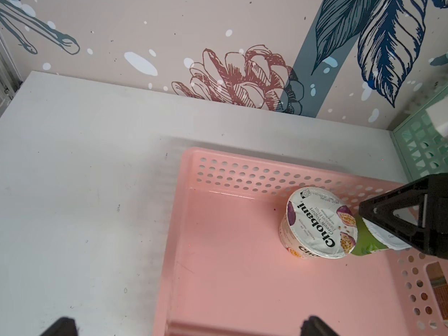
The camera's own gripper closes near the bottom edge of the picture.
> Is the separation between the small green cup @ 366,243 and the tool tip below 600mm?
Yes.
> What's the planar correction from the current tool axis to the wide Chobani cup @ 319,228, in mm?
Right by 166mm and down by 95mm.
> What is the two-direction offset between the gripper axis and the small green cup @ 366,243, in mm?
Right by 229mm and down by 114mm.
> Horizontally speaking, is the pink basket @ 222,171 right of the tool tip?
Yes.
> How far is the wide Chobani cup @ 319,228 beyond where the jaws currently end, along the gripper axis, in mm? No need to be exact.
193mm.
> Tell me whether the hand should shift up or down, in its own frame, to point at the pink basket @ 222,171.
Down.
